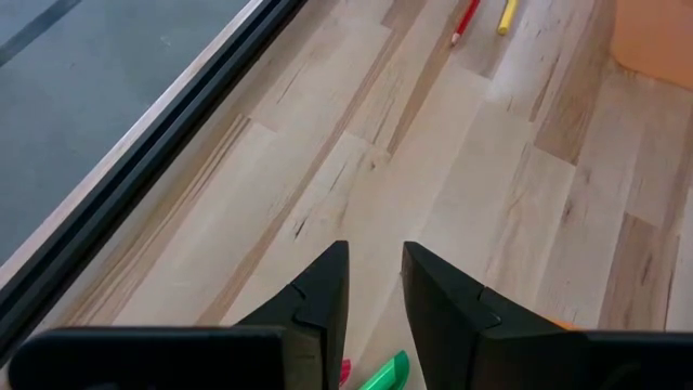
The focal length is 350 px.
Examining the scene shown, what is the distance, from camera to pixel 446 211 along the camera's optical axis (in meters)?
0.260

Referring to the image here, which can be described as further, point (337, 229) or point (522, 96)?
point (522, 96)

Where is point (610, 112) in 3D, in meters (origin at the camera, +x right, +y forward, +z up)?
(0.230, 0.306, 0.076)

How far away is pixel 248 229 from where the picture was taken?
243 millimetres

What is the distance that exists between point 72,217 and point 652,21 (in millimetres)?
462

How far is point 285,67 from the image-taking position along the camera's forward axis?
0.294 m

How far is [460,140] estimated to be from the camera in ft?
0.927

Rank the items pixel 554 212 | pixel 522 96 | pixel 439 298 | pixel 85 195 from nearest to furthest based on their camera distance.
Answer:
pixel 439 298 < pixel 85 195 < pixel 554 212 < pixel 522 96

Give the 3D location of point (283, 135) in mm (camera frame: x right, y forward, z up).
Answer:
(-51, 271, 48)

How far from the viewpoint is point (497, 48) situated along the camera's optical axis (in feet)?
1.056

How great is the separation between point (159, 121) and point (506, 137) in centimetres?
26.9

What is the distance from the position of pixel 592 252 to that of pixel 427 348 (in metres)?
0.236

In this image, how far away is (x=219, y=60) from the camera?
0.900ft

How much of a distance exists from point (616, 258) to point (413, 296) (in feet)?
0.798

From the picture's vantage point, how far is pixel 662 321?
9.55 inches

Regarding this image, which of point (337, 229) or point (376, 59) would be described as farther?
point (376, 59)

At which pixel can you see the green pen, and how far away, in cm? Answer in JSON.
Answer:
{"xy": [387, 373], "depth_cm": 21.0}

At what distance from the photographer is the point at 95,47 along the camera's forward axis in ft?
4.379
